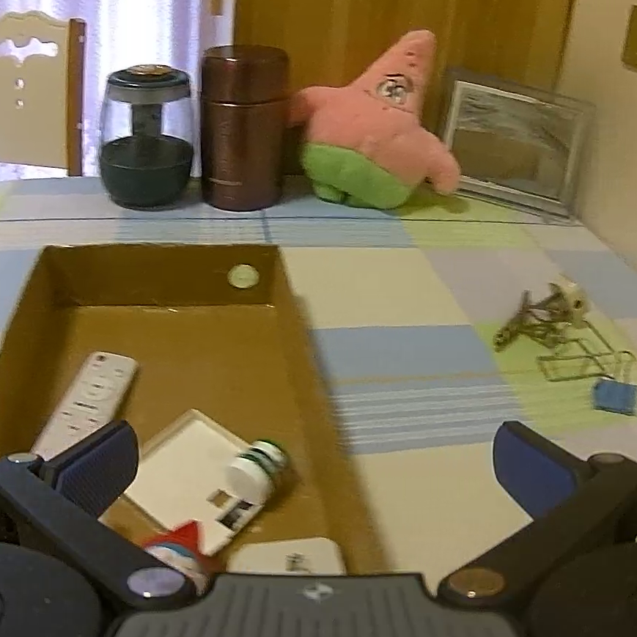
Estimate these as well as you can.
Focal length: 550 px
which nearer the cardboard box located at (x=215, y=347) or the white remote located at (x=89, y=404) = the white remote
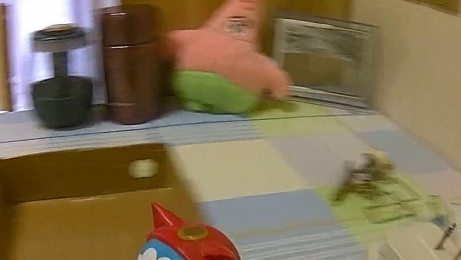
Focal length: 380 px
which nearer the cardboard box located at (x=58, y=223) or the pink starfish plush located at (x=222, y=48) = the cardboard box
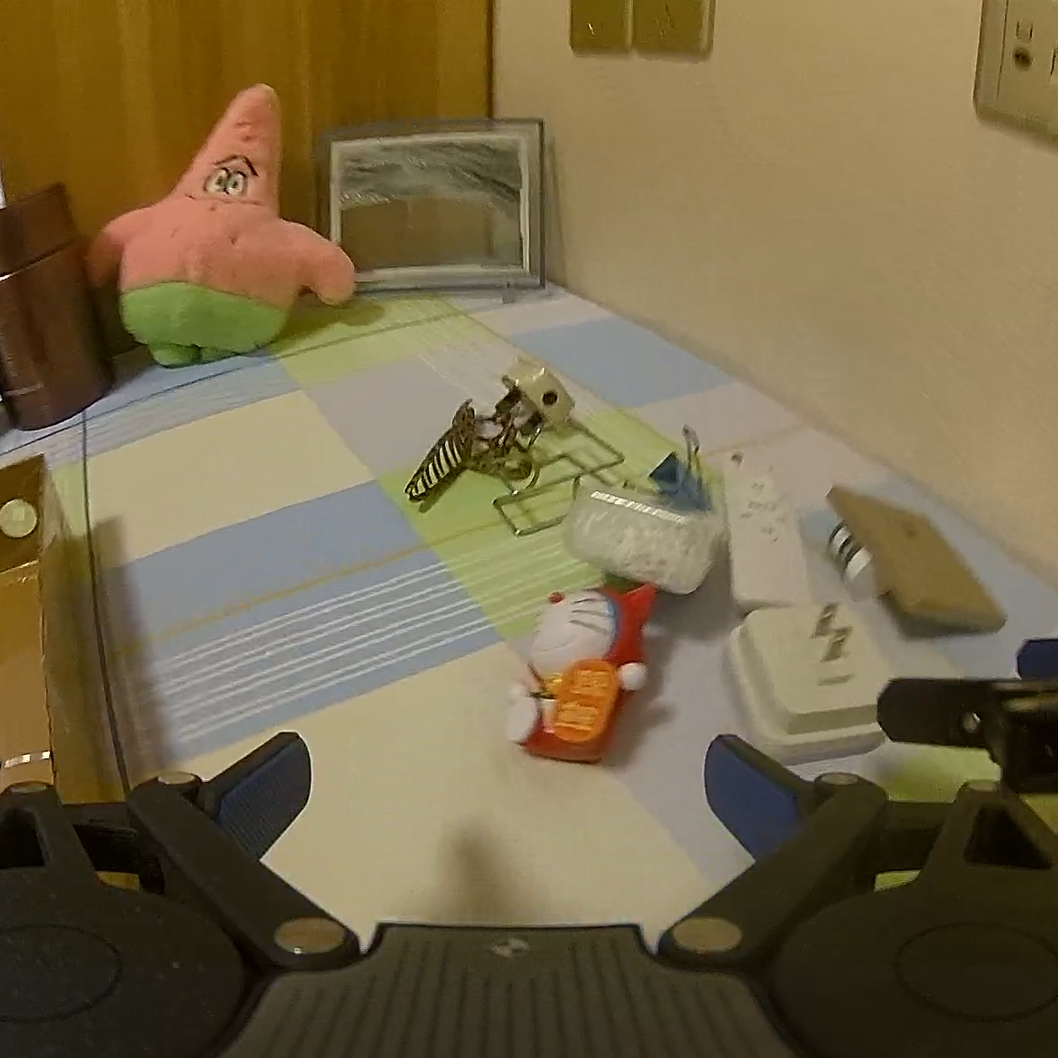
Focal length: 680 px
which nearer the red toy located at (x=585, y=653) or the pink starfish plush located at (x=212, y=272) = the red toy
